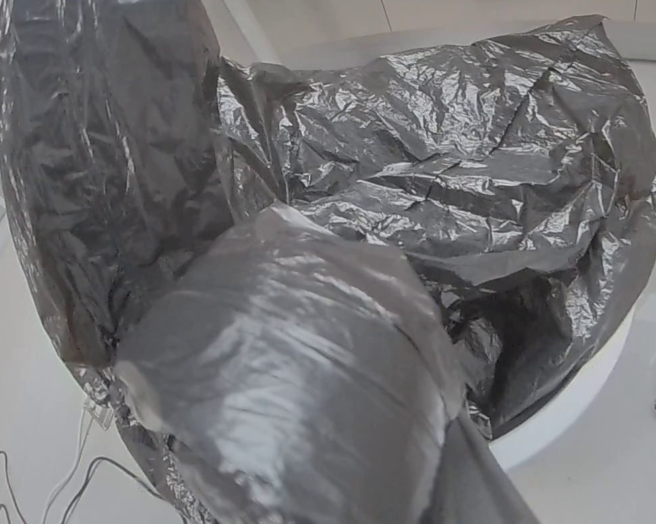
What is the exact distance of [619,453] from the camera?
0.239m

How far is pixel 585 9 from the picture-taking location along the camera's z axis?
36.6 cm

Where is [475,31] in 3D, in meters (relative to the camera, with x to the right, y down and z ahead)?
(0.261, -0.436, 0.527)

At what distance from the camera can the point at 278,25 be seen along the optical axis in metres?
0.687

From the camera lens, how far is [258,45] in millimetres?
590

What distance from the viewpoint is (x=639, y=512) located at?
0.203 m

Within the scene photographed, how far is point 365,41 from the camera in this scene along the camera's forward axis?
2.181 feet

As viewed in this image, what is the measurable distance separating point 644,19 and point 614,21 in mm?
53

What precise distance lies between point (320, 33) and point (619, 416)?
0.832m

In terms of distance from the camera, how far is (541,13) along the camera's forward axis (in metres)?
0.415

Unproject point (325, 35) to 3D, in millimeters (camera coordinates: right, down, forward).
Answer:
(-27, -481, 665)

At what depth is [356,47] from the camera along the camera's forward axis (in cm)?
69.6

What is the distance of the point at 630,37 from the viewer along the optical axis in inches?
15.06

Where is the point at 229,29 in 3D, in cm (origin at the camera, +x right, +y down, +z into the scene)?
(-19.8, -40.5, 55.1)
